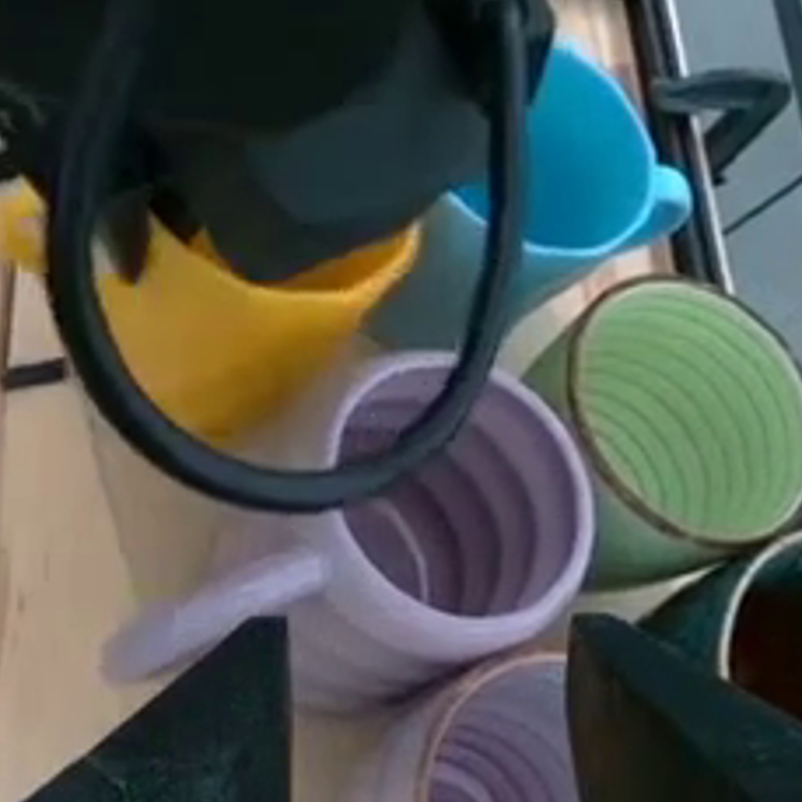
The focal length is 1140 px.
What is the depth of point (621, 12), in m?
0.76
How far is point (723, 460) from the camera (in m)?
0.35
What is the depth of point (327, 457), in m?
0.29
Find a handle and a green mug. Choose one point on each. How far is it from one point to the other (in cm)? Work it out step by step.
Handle: pixel (176, 632), depth ≈ 28.8 cm
Green mug: pixel (674, 383), depth ≈ 35.3 cm
Difference across the image ≈ 16.1 cm
Depth difference = 35.3 - 28.8 = 6.5 cm
Straight-line distance = √(difference across the image² + depth difference²) = √(16.1² + 6.5²) = 17.4 cm
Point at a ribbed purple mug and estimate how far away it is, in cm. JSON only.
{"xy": [471, 523], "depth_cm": 33.9}
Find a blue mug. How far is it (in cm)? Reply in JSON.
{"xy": [611, 197], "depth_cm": 38.8}
